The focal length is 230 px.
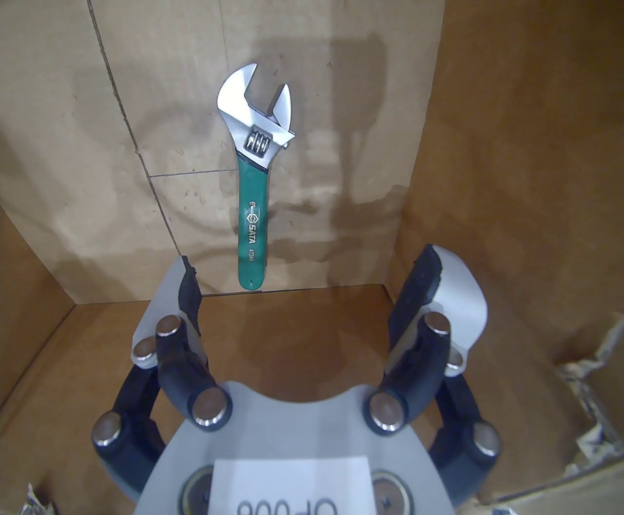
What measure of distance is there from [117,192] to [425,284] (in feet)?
0.625

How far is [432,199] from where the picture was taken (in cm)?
13.8

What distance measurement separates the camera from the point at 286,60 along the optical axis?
119 millimetres

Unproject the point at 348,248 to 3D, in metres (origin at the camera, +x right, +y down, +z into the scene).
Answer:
(0.037, 0.000, 0.190)

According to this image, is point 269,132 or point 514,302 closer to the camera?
point 514,302

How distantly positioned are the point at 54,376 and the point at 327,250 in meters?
0.223

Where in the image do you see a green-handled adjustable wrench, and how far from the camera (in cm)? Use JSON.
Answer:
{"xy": [257, 181], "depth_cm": 14.8}

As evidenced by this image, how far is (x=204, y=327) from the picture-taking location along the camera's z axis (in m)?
0.188

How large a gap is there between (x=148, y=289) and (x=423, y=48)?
0.262 meters

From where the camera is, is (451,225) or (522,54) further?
(451,225)

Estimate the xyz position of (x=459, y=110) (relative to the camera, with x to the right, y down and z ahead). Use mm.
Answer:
(78, -68, 109)

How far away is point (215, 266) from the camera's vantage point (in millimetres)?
193

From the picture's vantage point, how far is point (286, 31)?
11.2 centimetres

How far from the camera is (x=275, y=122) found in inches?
5.09

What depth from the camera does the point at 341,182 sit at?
159 millimetres

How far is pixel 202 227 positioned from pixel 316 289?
108mm

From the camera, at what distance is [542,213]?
2.90 inches

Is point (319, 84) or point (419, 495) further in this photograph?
point (319, 84)
